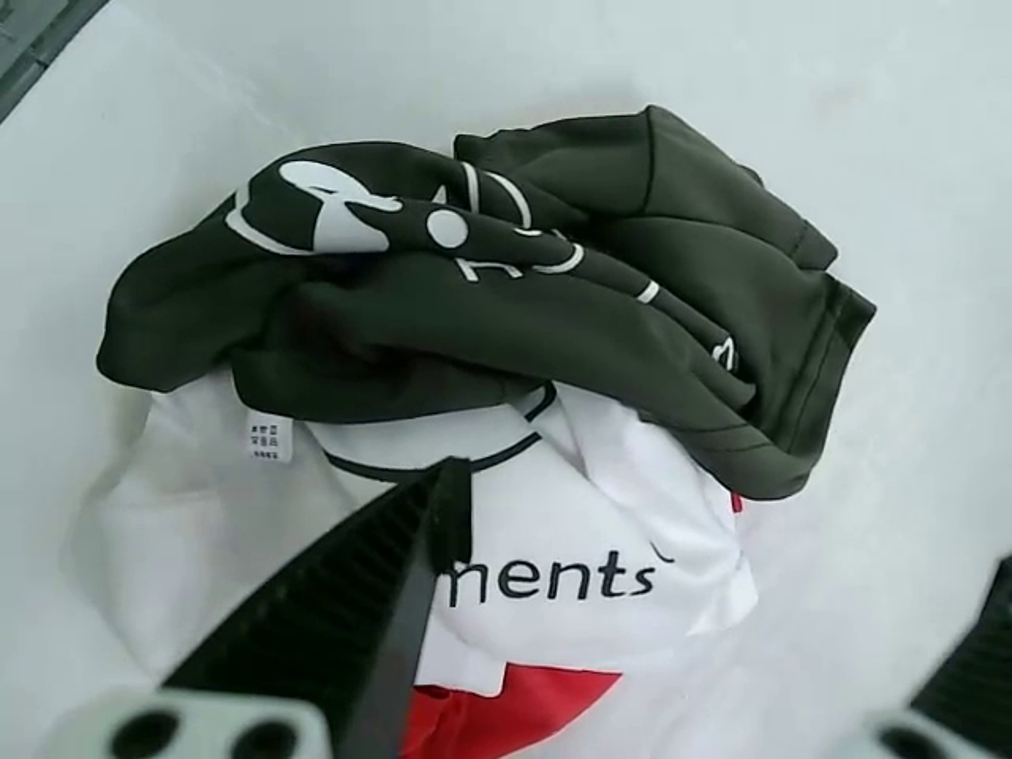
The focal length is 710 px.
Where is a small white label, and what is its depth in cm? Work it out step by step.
Location: (269, 434)
Endpoints: (269, 415), (269, 460)
Span in the image = 460 - 415 = 45 px
Real span ≈ 1.2 cm
Distance = focal length × real span / span in the image = 710 × 1.2 / 45 = 18.9 cm
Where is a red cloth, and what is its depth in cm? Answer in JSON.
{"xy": [451, 723], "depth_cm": 27.2}
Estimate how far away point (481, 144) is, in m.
0.280
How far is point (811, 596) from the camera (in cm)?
28.4
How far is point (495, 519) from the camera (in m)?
0.194
